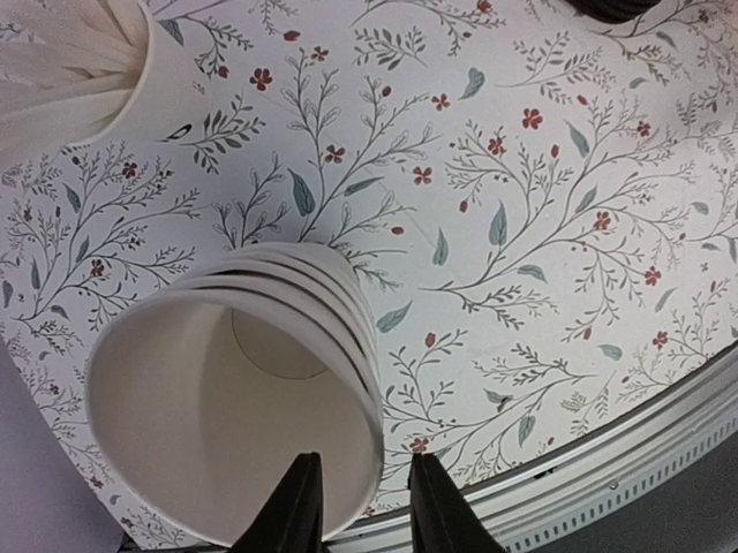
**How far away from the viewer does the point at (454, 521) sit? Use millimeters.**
61 mm

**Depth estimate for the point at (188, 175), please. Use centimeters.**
26.9 cm

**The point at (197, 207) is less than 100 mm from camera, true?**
No

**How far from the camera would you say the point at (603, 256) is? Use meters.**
0.271 m

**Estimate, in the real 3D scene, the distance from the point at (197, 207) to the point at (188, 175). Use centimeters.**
2.6 cm

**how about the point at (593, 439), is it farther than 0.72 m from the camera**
No

